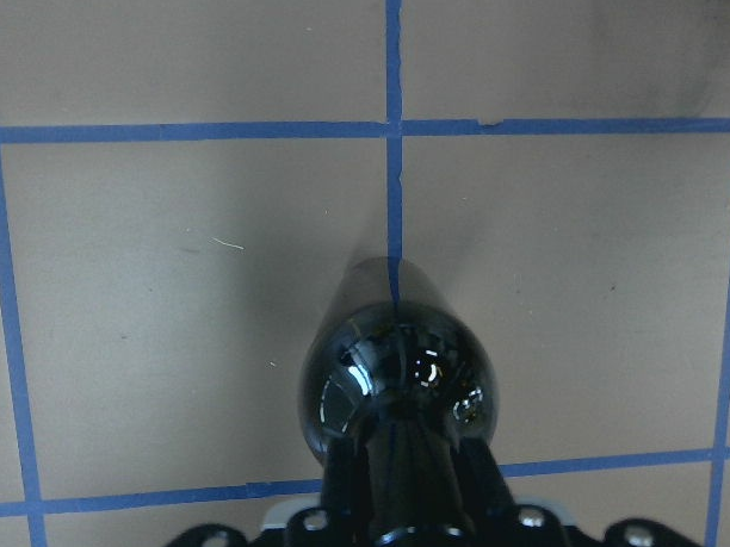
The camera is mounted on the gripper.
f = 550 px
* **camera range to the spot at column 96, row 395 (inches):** 14.0
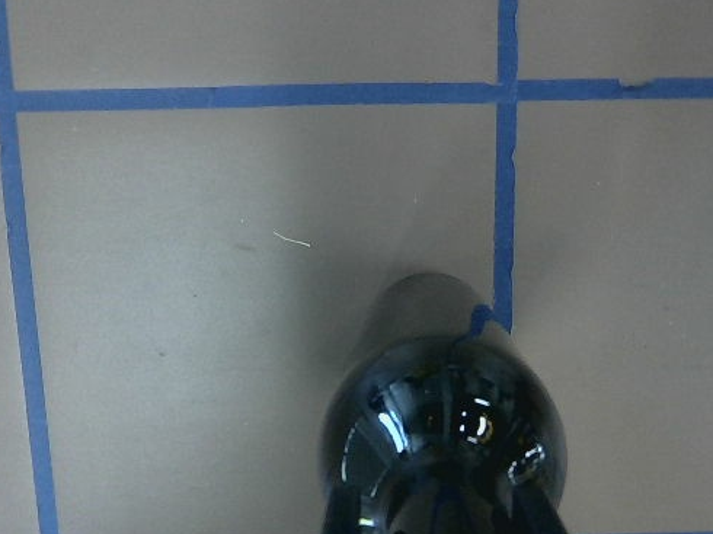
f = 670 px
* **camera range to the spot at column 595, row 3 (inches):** 12.5
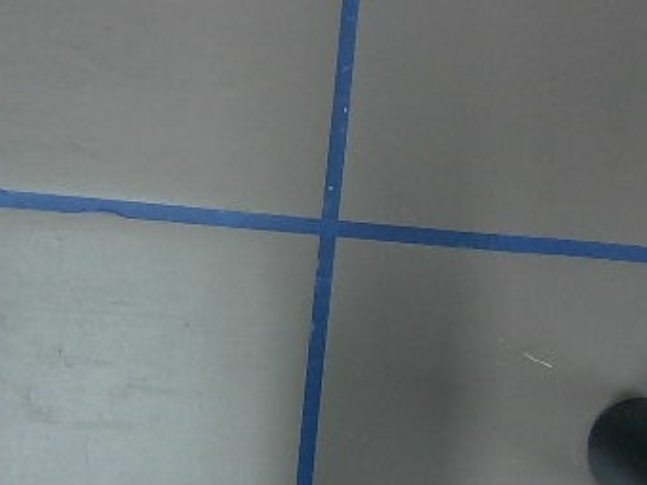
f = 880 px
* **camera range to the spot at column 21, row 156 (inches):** 20.0
